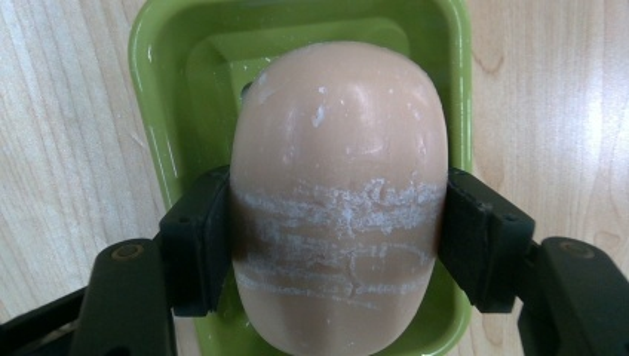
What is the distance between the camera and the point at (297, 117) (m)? 0.063
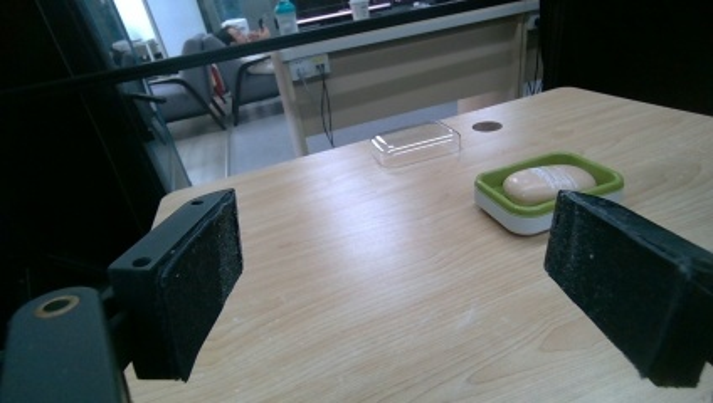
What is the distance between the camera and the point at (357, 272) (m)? 0.361
